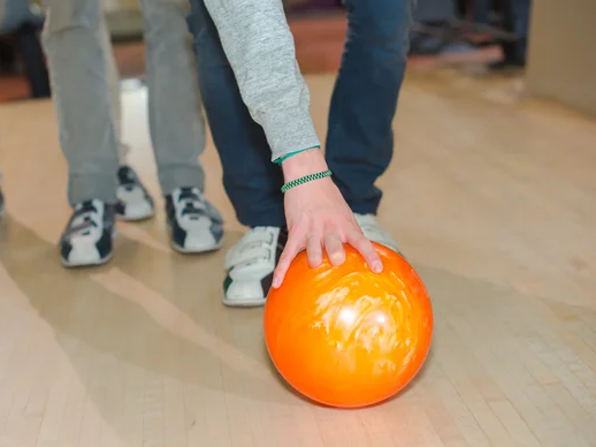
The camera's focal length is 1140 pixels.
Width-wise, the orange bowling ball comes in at 22 cm.
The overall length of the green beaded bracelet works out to 7 cm.
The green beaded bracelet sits 148 cm from the camera.
